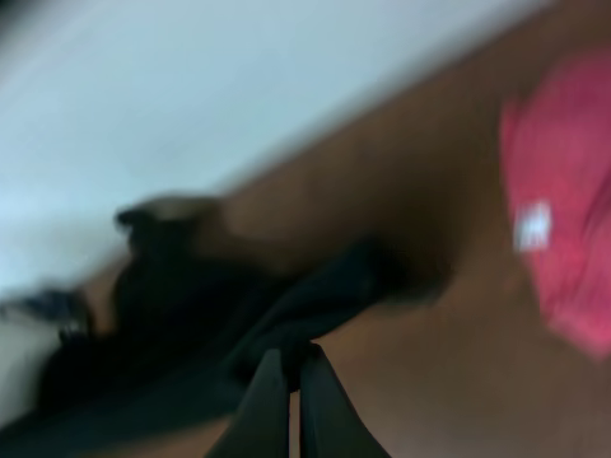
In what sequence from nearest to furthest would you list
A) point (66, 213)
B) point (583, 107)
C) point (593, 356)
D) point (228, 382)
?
point (593, 356) < point (583, 107) < point (228, 382) < point (66, 213)

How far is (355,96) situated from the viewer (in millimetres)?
617

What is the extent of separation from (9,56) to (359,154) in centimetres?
43.3

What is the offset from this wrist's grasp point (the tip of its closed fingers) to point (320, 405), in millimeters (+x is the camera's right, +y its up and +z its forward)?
(6, 6, -29)

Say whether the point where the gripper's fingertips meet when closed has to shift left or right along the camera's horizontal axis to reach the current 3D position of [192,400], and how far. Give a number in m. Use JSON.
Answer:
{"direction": "left", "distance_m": 0.140}

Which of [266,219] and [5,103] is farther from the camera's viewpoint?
[266,219]

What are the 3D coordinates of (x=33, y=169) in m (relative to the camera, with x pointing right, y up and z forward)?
(-0.387, 0.084, 0.570)

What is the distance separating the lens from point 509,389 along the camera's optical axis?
0.426 m

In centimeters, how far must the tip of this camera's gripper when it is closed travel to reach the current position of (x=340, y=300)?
38.7

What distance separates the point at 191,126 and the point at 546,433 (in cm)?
55.0

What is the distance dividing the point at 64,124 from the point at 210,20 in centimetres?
23.5

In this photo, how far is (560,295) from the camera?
0.414 meters

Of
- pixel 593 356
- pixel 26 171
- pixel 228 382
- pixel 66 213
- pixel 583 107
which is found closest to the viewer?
pixel 593 356

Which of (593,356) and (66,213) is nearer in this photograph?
(593,356)

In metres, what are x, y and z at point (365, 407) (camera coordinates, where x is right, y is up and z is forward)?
(0.072, -0.213, 0.493)

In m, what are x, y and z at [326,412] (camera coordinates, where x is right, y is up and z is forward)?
(0.003, -0.028, 0.063)

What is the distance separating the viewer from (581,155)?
0.432 m

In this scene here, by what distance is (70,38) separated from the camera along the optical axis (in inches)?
16.69

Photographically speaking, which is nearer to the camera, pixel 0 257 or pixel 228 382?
pixel 228 382

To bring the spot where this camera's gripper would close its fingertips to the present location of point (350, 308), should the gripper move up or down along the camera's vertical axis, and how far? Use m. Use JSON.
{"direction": "down", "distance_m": 0.057}

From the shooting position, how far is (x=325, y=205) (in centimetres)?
59.6

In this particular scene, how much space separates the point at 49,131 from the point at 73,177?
0.331ft

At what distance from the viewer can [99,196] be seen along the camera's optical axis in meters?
0.661

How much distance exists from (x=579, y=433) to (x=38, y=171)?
717mm

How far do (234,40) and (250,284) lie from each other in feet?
1.049

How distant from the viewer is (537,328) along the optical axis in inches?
16.88

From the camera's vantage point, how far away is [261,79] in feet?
1.767
